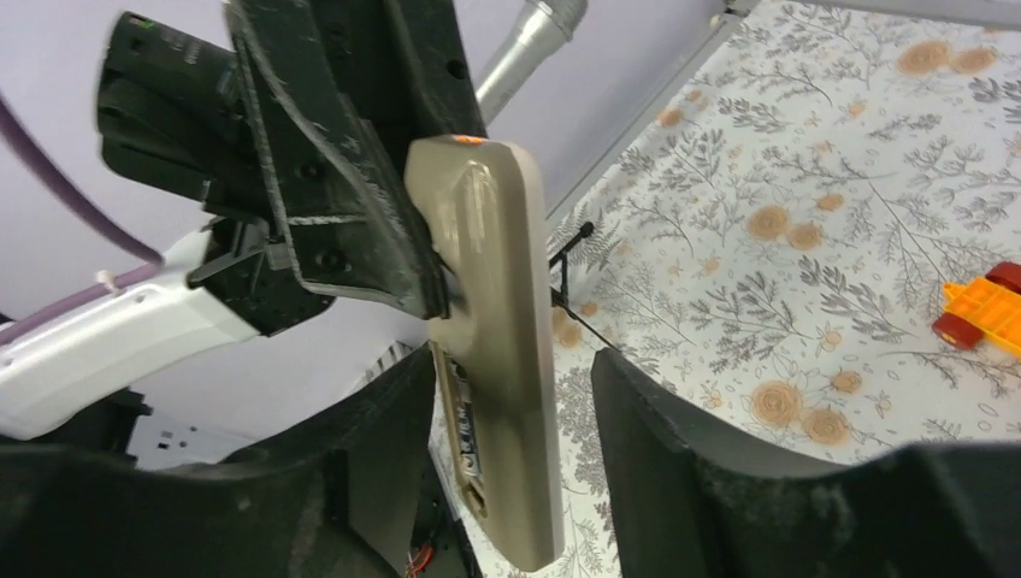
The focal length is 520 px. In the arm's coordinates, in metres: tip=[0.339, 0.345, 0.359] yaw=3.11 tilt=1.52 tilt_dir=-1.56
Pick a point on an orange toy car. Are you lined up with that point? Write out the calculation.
Orange toy car: at (980, 318)
Where the gripper would land if lowered vertically: (512, 358)
Gap right in the image: about 0.141 m
Gap up in the image: about 0.122 m
Image right, in the arm's axes = (cos(yaw), sin(yaw)) = (cos(3.11), sin(3.11)) = (-1.000, 0.032)
Image up, in the arm's axes = (-sin(yaw), cos(yaw)) = (-0.032, -1.000)
Move = gap right * image right + gap up * image up = 0.141 * (-1.000, 0.032) + 0.122 * (-0.032, -1.000) = (-0.145, -0.117) m
Target = tip + move = (0.339, 0.345) + (-0.145, -0.117) = (0.194, 0.228) m
Length of the move = sqrt((-0.145)^2 + (-0.117)^2) = 0.186 m
Lined up (within 0.02 m)? 0.186 >= 0.02, so no
